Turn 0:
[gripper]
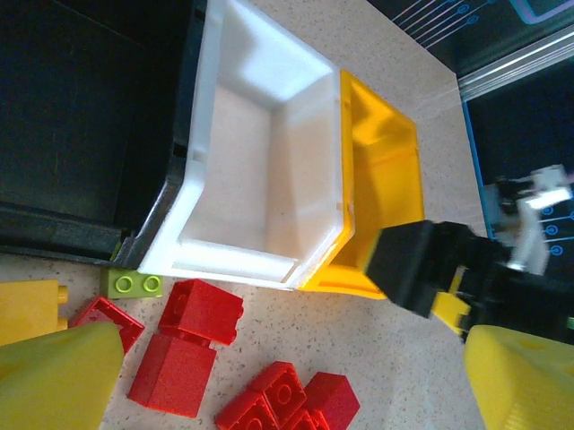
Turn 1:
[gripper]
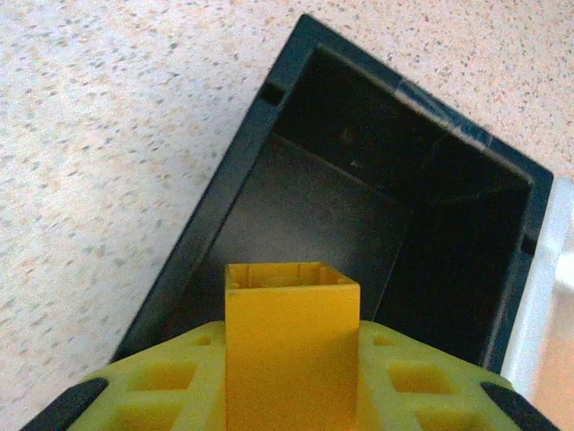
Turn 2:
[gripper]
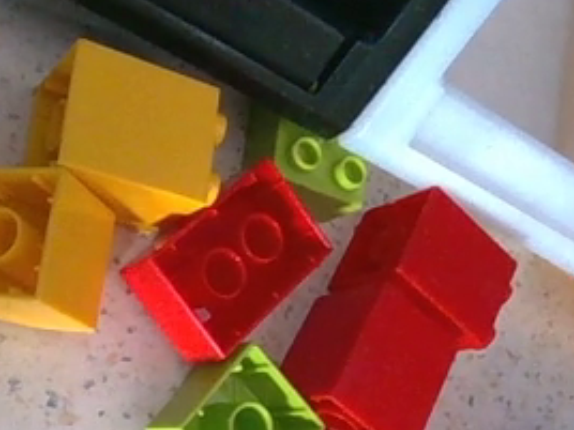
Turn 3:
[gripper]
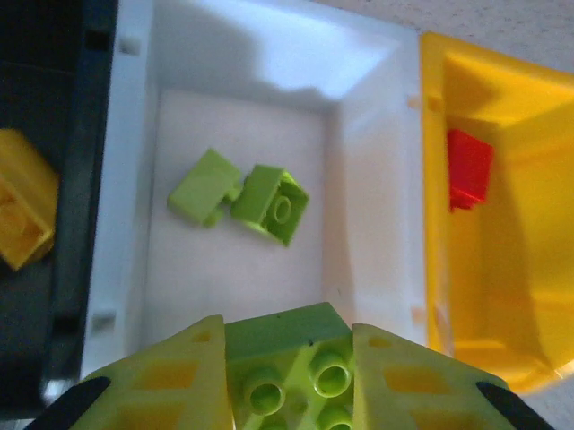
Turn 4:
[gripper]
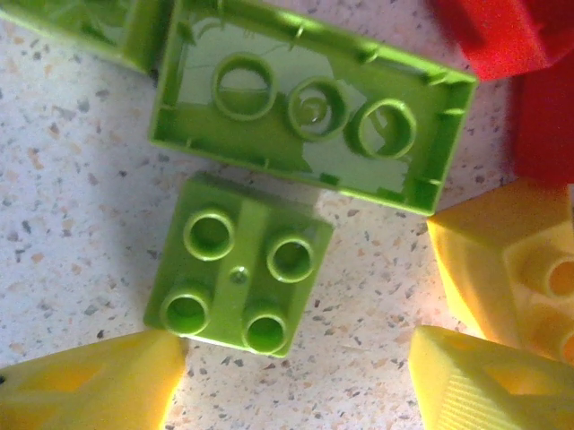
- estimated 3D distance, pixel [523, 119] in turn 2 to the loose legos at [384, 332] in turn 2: 14 cm.
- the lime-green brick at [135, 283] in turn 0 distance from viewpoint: 20 cm.
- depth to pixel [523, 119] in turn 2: 33 cm.
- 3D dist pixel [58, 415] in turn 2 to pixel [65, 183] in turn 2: 6 cm.
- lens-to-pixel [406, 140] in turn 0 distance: 36 cm.
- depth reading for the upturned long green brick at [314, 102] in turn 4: 8 cm.
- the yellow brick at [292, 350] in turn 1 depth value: 7 cm.
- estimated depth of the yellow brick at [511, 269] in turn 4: 7 cm.
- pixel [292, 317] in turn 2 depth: 25 cm.
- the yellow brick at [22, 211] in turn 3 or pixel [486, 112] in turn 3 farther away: Pixel [486, 112] in turn 3.
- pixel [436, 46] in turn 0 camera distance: 64 cm.
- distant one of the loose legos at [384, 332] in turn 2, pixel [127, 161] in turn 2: The loose legos at [384, 332] in turn 2.
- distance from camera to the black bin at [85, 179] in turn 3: 11 cm.
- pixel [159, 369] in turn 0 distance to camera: 19 cm.
